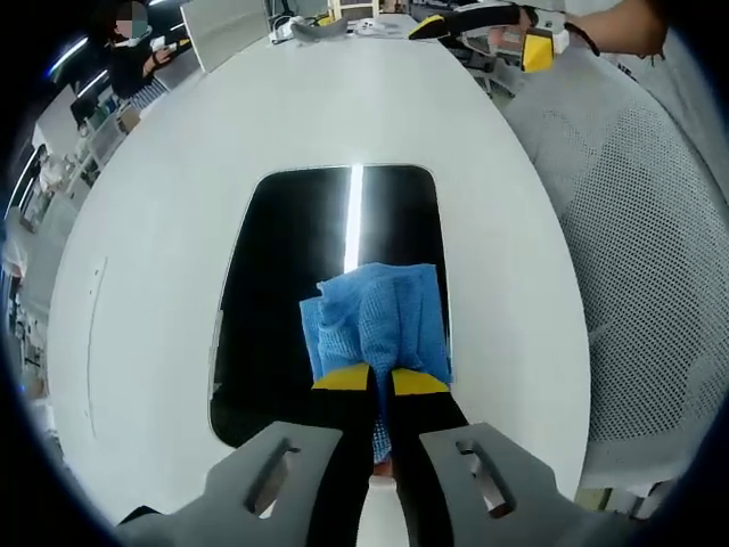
[request] How far is the blue cleaning cloth at (x=376, y=318) from where the picture was taken?
A) 0.032 m
B) 0.061 m
C) 0.117 m
D) 0.226 m
[reply] C)
[request] Find the distance between the surface at (x=178, y=311) and the camera.
A) 0.017 m
B) 0.036 m
C) 0.159 m
D) 0.075 m
[reply] C)
[request] At what distance from the camera does the surface at (x=468, y=139) appear?
A) 0.368 m
B) 0.215 m
[reply] B)
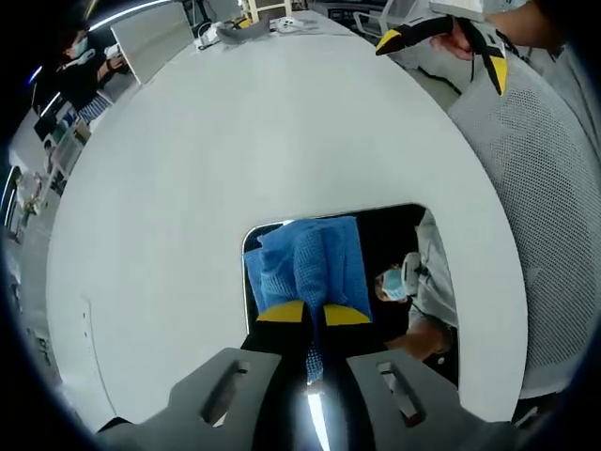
[request] How far is the blue cleaning cloth at (x=306, y=263) from where the picture was taken?
A) 0.116 m
B) 0.240 m
C) 0.167 m
D) 0.345 m
[reply] A)
[request] Find the distance between the surface at (x=397, y=101) and the camera.
A) 0.402 m
B) 0.219 m
[reply] B)
[request] At what distance from the camera does the surface at (x=399, y=101) appear?
A) 0.220 m
B) 0.342 m
[reply] A)
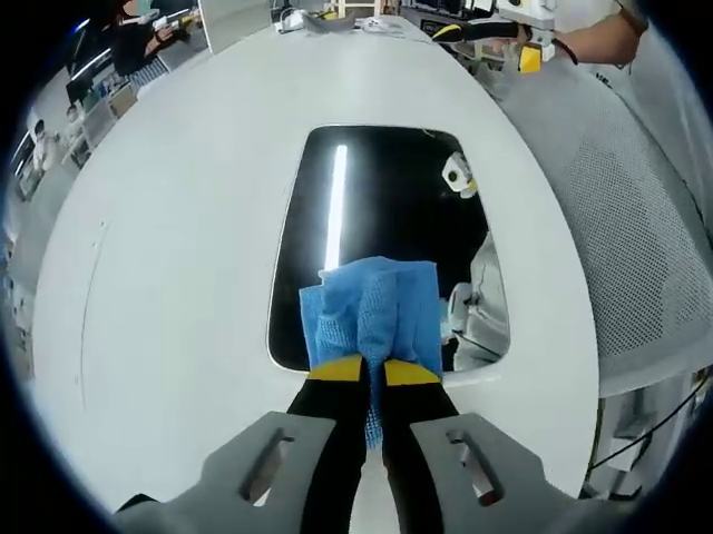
[request] How far is the cloth at (x=372, y=318) from where the picture was taken?
A) 0.194 m
B) 0.070 m
C) 0.322 m
D) 0.117 m
[reply] D)
[request] Find the distance between the white table at (x=167, y=277) and the camera.
A) 0.159 m
B) 0.301 m
[reply] A)
[request] At what distance from the camera does the surface at (x=527, y=239) appear?
A) 0.088 m
B) 0.173 m
[reply] B)
